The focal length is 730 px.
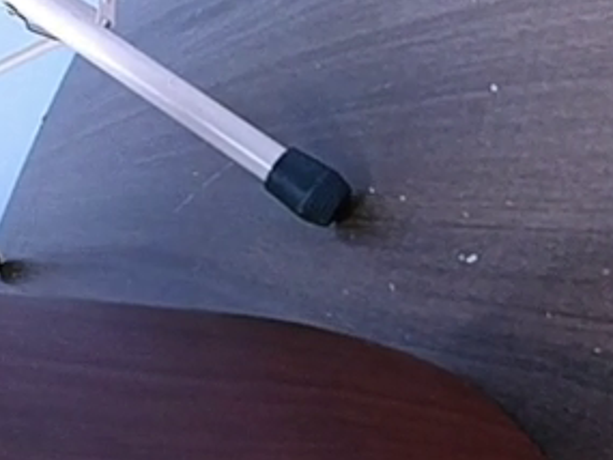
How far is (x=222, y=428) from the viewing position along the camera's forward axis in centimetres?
11.7

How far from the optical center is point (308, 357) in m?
0.144

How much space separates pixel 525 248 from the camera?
0.186m

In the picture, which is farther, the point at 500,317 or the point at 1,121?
the point at 1,121

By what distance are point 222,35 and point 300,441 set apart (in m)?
0.318

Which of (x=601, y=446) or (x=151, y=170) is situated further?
(x=151, y=170)

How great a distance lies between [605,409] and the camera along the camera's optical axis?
150 millimetres

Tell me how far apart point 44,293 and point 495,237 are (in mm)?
340

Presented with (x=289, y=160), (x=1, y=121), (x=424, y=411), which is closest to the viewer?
(x=424, y=411)

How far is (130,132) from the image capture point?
17.45 inches

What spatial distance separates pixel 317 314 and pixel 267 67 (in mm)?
147

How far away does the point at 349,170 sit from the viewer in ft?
0.848

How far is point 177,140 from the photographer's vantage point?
382 mm

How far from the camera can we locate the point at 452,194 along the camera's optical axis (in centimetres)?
21.5

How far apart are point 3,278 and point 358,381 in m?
0.466

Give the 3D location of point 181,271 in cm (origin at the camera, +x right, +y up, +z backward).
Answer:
(-5.5, -1.8, -31.8)

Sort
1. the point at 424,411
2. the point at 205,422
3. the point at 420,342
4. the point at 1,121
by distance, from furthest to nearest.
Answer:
the point at 1,121, the point at 420,342, the point at 424,411, the point at 205,422

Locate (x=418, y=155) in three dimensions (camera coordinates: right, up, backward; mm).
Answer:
(36, 24, -233)

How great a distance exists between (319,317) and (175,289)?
0.102 metres

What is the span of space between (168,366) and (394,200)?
0.407 feet

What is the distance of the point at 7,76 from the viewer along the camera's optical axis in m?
0.687

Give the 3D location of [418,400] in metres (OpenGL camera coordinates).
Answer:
(0.023, -0.035, -0.147)

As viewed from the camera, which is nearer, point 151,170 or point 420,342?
point 420,342
